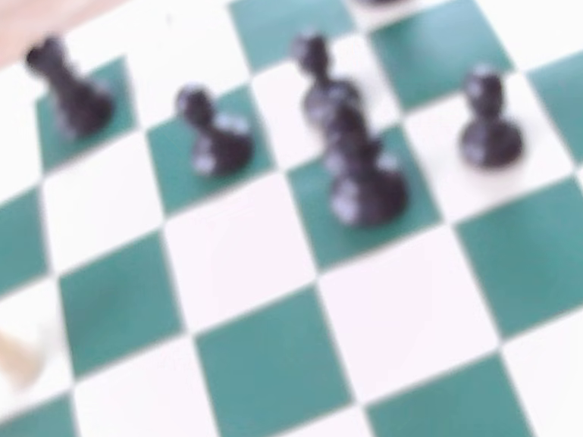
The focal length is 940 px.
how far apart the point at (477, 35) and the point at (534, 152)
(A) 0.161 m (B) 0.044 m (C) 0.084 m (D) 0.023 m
(B)
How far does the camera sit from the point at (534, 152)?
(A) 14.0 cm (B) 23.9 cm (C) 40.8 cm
(B)
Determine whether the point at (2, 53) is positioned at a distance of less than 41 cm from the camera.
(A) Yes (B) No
(A)
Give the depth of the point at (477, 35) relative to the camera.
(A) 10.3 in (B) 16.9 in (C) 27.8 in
(A)
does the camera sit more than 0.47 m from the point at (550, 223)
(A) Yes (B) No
(B)
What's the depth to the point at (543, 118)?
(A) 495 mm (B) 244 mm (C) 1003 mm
(B)
